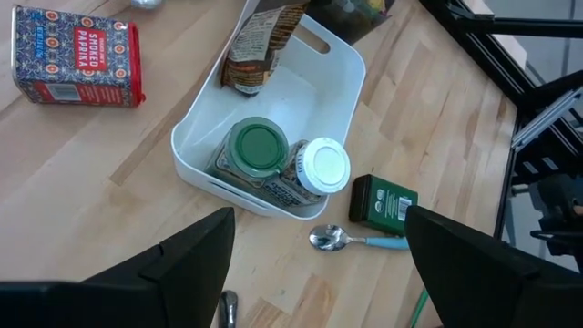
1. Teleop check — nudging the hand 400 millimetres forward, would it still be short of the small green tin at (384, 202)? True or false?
False.
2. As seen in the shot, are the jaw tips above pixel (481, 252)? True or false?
True.
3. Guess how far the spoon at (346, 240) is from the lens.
About 341 millimetres.
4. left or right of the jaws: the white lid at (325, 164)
Right.
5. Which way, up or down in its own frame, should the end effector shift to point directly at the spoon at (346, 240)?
Down.
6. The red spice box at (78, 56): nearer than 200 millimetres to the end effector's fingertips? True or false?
False.
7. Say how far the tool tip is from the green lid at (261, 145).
About 108 millimetres.
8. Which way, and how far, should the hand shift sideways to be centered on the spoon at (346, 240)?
Right 50 millimetres.
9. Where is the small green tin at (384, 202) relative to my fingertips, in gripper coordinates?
Right 98 millimetres / down 106 millimetres / forward 222 millimetres.
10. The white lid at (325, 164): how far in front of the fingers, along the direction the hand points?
About 117 millimetres.
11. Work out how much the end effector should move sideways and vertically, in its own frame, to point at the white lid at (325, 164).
Right 14 millimetres / down 20 millimetres.
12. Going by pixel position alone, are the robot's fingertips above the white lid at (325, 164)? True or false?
False.
